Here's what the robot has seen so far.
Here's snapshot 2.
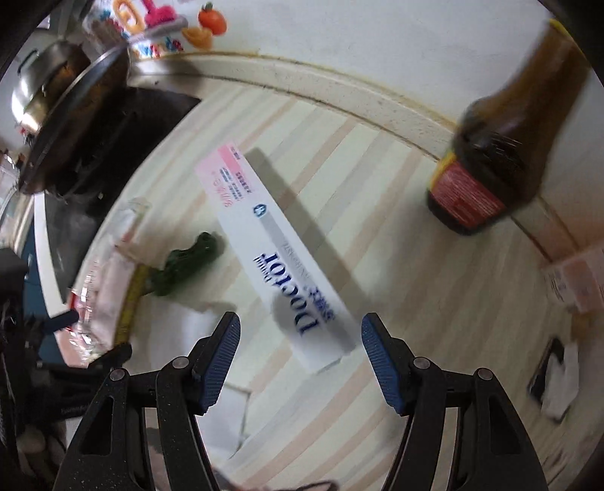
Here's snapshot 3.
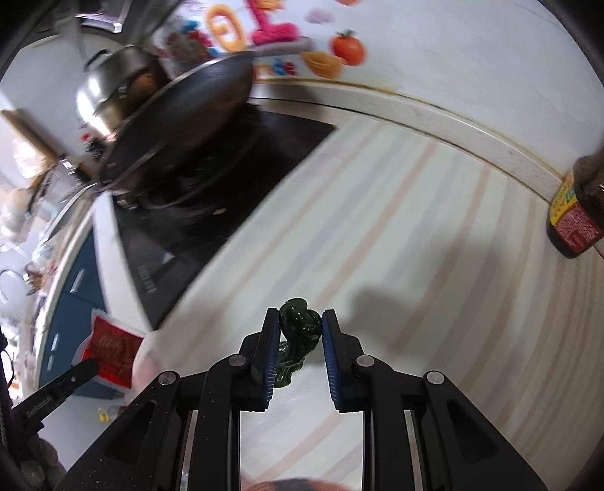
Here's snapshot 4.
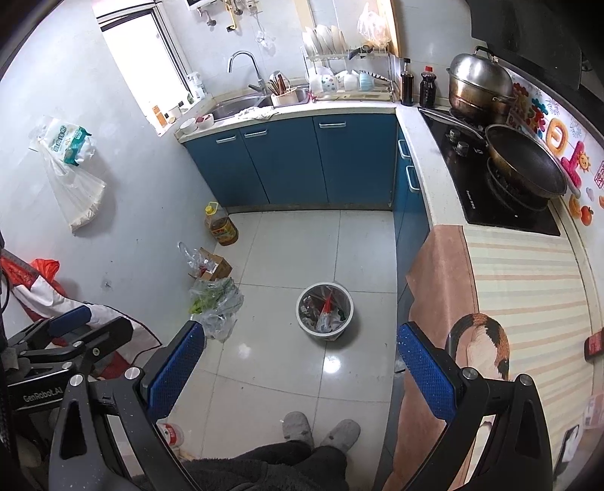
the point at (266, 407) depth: 101.8 cm
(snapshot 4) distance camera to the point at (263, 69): 115.2 cm
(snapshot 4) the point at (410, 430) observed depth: 37.8 cm
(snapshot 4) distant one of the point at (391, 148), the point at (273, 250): The point at (273, 250)
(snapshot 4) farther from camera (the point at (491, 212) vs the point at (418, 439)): The point at (491, 212)
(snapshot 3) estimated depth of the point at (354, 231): 23.6 cm
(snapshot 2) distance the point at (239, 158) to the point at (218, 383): 17.5 cm
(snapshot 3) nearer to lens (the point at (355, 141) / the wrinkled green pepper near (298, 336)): The wrinkled green pepper near (298, 336)
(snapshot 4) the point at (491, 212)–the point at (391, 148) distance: 75.1 cm
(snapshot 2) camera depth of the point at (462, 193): 14.1 cm
